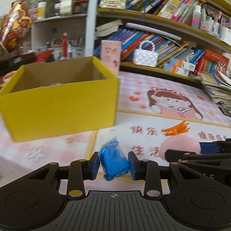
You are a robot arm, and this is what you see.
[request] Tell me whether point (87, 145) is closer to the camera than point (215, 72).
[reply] Yes.
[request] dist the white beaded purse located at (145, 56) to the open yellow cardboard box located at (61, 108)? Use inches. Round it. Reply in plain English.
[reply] Approximately 22 in.
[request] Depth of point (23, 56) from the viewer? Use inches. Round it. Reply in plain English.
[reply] I'd say 21 in.
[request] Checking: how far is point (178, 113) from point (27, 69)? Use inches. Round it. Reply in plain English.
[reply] That's roughly 20 in.
